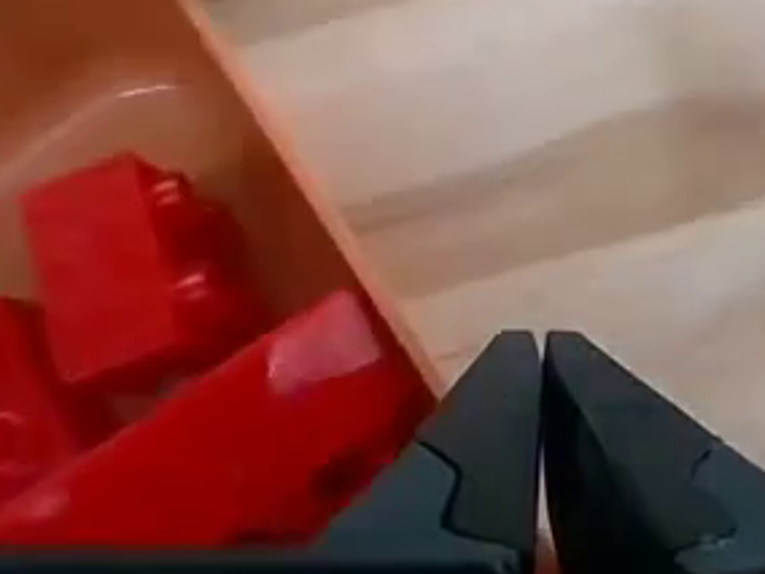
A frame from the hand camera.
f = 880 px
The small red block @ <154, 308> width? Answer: 0.035 m
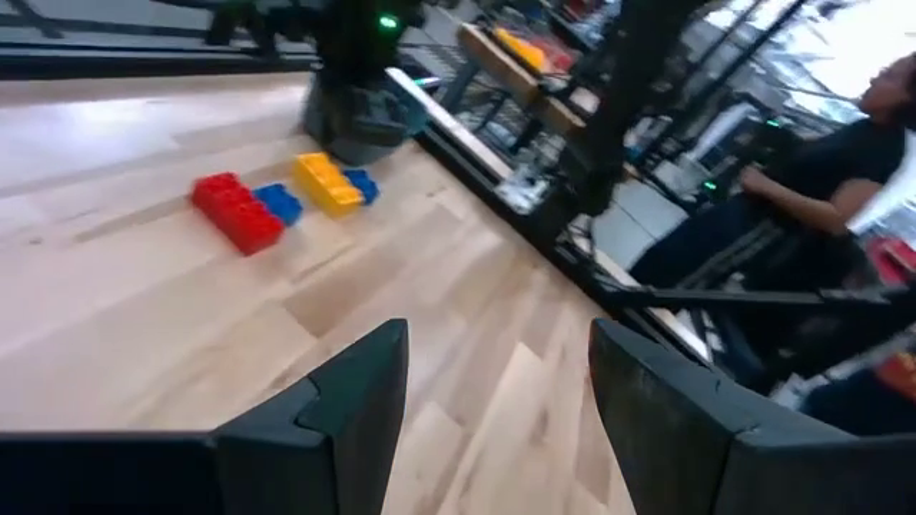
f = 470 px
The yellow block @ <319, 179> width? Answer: 0.040 m
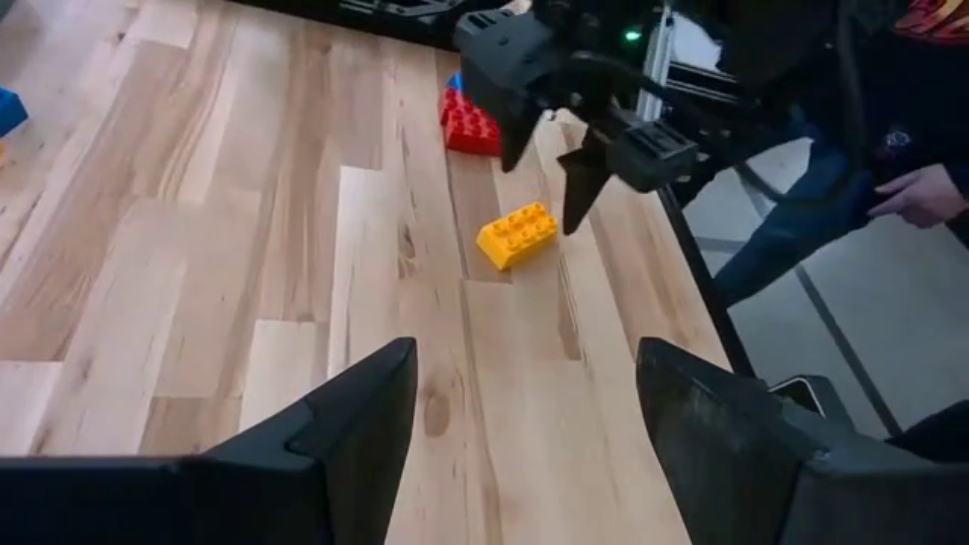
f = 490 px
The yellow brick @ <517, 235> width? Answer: 0.036 m
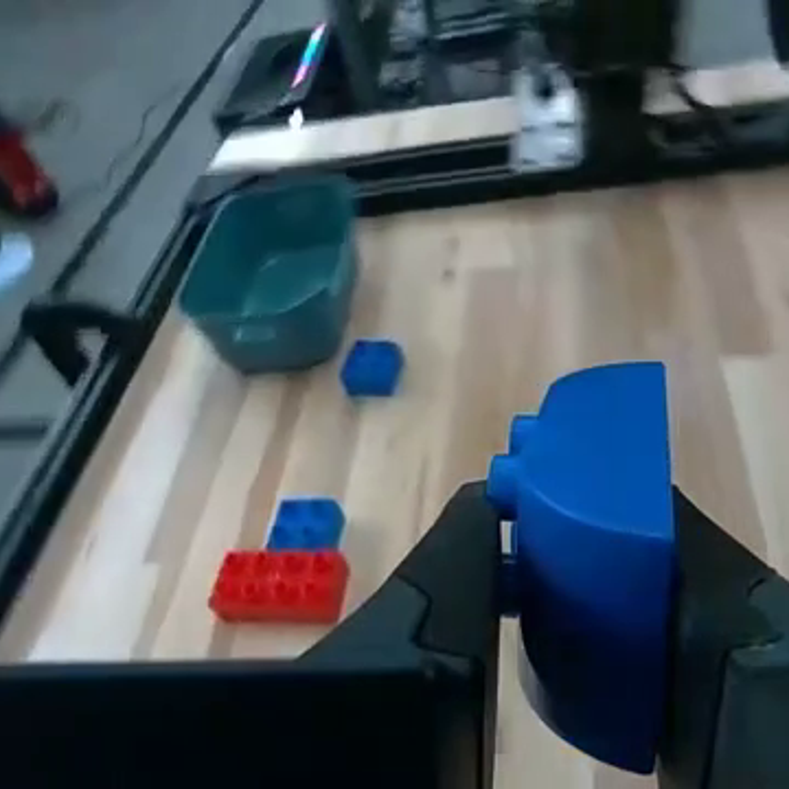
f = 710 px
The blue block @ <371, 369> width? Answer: 0.036 m
